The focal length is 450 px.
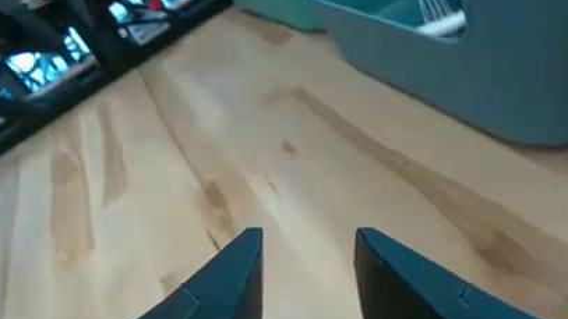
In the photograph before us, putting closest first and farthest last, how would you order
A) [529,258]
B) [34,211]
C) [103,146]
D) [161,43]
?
1. [529,258]
2. [34,211]
3. [103,146]
4. [161,43]

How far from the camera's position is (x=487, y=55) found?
8.37 inches

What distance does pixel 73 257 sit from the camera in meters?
0.367

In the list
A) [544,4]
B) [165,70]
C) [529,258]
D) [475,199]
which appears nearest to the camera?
[544,4]

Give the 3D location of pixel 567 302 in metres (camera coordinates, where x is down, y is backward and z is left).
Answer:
(0.060, -0.188, -0.118)

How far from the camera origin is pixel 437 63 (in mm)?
253

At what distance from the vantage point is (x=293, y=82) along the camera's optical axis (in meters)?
0.420

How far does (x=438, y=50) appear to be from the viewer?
24.1cm

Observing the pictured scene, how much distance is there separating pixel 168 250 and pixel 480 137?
221 mm

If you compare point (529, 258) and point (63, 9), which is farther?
point (63, 9)

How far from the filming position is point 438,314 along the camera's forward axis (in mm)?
68

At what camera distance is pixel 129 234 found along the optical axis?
35.7 cm

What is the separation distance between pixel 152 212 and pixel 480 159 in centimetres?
24.5

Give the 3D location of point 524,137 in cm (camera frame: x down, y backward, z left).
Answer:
(-1.2, -24.6, -12.9)

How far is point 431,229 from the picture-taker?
0.798ft

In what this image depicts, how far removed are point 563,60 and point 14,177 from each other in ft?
1.864

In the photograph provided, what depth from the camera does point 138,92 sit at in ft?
1.862

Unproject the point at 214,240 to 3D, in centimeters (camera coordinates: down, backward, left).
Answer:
(5.6, -31.1, 4.8)

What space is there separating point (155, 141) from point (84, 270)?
0.496 ft

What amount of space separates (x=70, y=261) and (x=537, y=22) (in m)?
0.358

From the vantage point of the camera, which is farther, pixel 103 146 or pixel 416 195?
pixel 103 146

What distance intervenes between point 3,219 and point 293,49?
35.3 centimetres

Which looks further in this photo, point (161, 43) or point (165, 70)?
point (161, 43)
